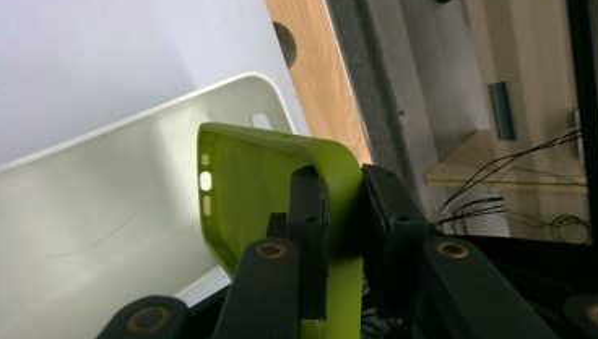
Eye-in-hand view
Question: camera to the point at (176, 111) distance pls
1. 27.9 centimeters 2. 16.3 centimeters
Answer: 1.

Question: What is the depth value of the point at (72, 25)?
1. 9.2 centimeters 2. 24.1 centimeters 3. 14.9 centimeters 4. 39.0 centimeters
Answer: 2.

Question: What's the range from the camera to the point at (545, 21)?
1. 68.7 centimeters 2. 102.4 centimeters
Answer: 2.

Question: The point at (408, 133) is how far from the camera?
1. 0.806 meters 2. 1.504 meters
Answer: 2.

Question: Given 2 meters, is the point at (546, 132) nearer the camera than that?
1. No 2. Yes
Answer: 2.

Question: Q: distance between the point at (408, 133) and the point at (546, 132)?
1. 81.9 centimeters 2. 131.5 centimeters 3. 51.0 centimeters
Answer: 3.

